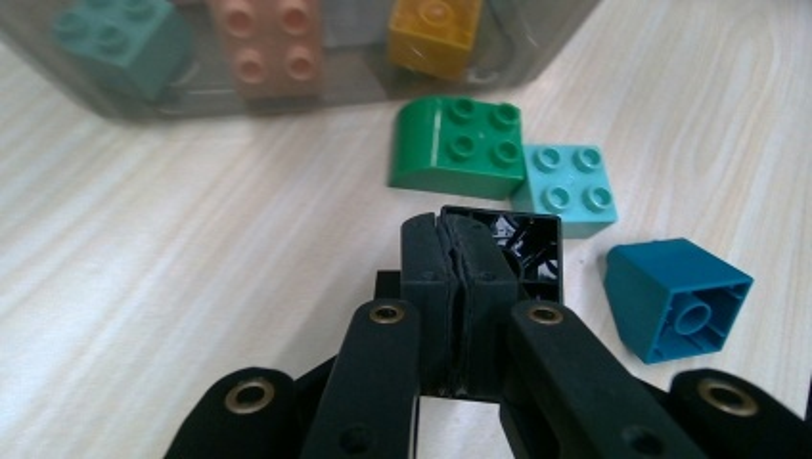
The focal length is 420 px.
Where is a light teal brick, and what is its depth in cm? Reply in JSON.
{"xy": [563, 190], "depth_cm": 14.7}
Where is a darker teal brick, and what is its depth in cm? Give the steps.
Pixel: (675, 295)
Opposite edges: (672, 240), (687, 356)
Span in pixels = sqrt((687 - 672)**2 + (356 - 240)**2) = 117 px
Physical span ~ 4.1 cm
Distance = focal length * physical span / span in pixels = 420 * 4.1 / 117 = 14.7 cm
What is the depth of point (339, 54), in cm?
14.0
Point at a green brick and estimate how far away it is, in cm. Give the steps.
Pixel: (460, 144)
Opposite edges: (393, 138), (524, 154)
Span in pixels = sqrt((524 - 393)**2 + (154 - 138)**2) = 132 px
Physical span ~ 5.1 cm
Distance = focal length * physical span / span in pixels = 420 * 5.1 / 132 = 16.2 cm
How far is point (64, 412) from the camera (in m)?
0.123
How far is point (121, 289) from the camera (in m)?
0.138
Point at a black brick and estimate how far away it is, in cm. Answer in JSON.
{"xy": [529, 238], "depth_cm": 12.2}
